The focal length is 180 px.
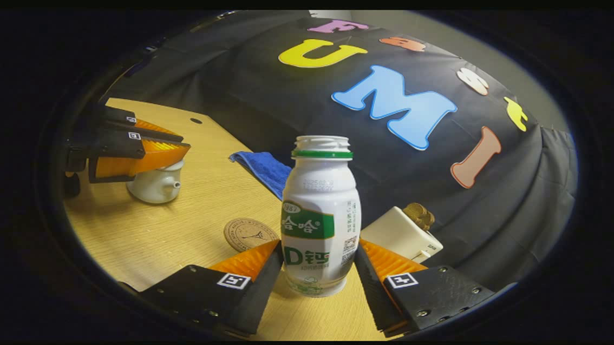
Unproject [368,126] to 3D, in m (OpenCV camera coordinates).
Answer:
(0.177, -0.158, 0.486)

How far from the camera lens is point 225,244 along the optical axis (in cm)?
16.3

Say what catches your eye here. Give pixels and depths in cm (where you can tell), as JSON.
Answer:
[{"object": "white water bottle", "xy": [320, 219]}, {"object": "white teapot", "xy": [154, 187]}, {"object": "coaster", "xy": [248, 233], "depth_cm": 19.9}]

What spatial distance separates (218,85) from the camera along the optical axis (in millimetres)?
681

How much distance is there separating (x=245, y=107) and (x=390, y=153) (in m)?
0.55

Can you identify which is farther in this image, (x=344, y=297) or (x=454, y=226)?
(x=454, y=226)

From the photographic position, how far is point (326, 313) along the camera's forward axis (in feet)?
0.44

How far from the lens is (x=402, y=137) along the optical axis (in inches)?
17.84

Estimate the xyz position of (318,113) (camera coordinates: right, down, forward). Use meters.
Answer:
(0.035, -0.211, 0.535)

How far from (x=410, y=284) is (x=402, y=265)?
2.8 centimetres

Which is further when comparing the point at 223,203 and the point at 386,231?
the point at 386,231

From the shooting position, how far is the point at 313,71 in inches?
21.06

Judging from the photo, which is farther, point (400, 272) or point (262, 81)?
point (262, 81)

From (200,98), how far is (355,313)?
1.03 metres

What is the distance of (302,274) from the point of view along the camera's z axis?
0.357 feet

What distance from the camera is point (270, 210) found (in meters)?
0.29

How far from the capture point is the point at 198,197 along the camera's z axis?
206 mm

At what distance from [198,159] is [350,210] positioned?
0.30 m
